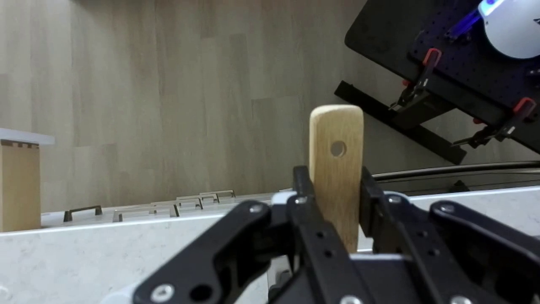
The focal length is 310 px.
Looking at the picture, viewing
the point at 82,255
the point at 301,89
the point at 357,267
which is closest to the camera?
the point at 357,267

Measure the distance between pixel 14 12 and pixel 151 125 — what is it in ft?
3.195

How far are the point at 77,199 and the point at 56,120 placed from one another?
41.9cm

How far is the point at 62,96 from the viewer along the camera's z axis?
5.196 feet

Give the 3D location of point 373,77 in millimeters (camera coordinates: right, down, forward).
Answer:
(472, -354, 1454)

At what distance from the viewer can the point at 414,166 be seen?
1413mm

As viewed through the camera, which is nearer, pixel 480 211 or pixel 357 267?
pixel 357 267

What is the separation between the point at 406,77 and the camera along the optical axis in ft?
2.304

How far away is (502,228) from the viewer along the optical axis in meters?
0.108

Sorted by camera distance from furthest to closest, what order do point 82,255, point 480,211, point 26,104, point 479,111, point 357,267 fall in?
point 26,104 → point 479,111 → point 82,255 → point 480,211 → point 357,267

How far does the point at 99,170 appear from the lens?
154.3cm

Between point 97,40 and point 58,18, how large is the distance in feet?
0.820

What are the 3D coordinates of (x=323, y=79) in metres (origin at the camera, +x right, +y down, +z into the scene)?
(0.242, -0.350, 1.477)

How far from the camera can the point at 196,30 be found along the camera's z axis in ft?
5.070

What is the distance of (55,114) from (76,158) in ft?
0.849

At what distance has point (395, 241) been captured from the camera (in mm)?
108

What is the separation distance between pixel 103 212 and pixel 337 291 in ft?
3.638

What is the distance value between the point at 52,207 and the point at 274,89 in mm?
1250

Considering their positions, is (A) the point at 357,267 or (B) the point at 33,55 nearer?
(A) the point at 357,267

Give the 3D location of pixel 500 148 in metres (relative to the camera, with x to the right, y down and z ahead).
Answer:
(1.014, -0.018, 1.378)

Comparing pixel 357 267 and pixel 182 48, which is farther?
pixel 182 48

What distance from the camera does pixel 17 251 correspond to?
0.540 meters

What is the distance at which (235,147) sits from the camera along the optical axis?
59.11 inches
